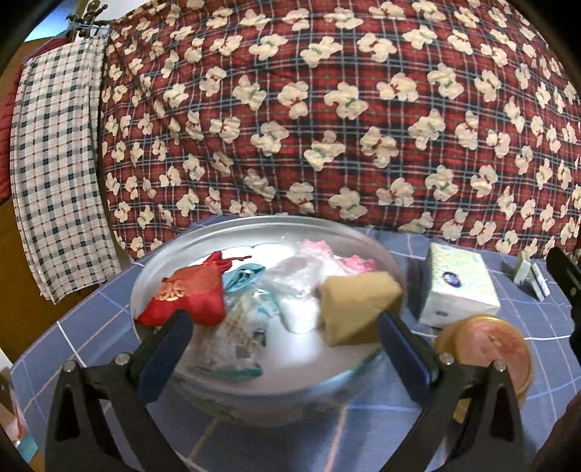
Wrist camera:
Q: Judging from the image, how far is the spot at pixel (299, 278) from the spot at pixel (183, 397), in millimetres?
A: ~154 millimetres
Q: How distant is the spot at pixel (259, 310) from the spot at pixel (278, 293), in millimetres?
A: ~24 millimetres
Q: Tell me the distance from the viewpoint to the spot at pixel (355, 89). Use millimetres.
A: ~305 millimetres
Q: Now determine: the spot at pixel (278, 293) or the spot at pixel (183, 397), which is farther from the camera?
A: the spot at pixel (278, 293)
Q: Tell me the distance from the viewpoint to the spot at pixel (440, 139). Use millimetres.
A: ~297 millimetres
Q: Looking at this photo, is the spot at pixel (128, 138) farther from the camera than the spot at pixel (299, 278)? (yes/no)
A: yes
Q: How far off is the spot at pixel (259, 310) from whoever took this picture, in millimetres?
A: ~197 millimetres
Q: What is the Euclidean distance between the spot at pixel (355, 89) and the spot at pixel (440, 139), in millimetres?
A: ~181 millimetres
